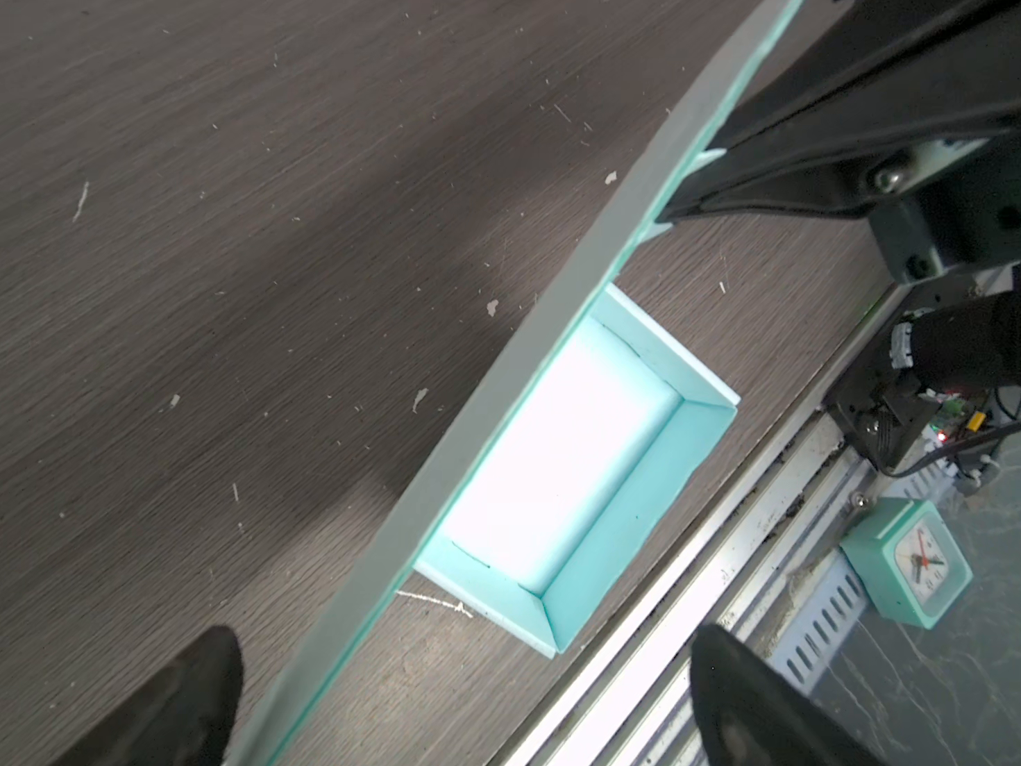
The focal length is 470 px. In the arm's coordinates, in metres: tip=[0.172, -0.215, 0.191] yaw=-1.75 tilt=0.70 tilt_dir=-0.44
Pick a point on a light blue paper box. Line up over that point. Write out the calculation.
Light blue paper box: pixel (620, 450)
Going straight down, the gripper lands at: (386, 551)
Offset right in the image ≈ 0.141 m
Offset up in the image ≈ 0.054 m
Image right, in the arm's axes = (cos(yaw), sin(yaw)) = (cos(-1.75), sin(-1.75)) = (-0.178, -0.984)
Image up, in the arm's axes = (-sin(yaw), cos(yaw)) = (0.984, -0.178)
Move = offset right · image right + offset up · image up = 0.141 · (-0.178, -0.984) + 0.054 · (0.984, -0.178) = (0.028, -0.148) m
New position = tip + move = (0.172, -0.215) + (0.028, -0.148) = (0.200, -0.363) m
Distance to move = √(0.028² + (-0.148)²) = 0.151 m
Lined up before the move (within 0.02 m)? 0.151 ≥ 0.02, so no
